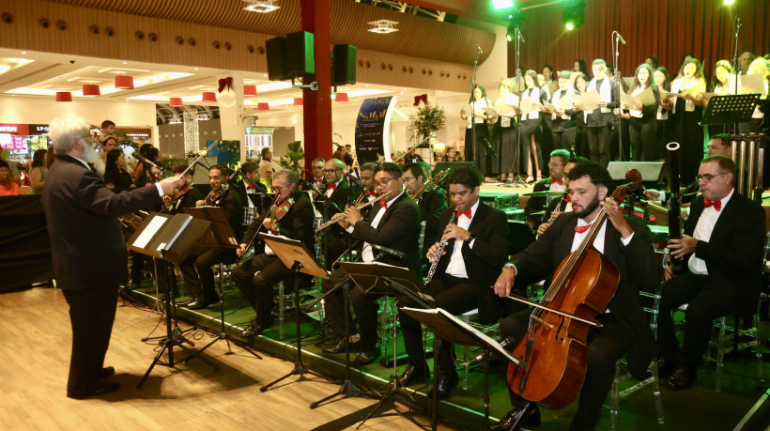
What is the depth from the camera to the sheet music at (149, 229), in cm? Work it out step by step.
Edges: (162, 215), (136, 247)
Real span parallel to the image plane ≈ 28.4 cm
Span in the image = √((162 − 136)² + (247 − 215)²) = 41 px
Focal length ≈ 580 px
Distance = focal length × real span ÷ span in the image = 580 × 28.4 ÷ 41 = 401.8 cm
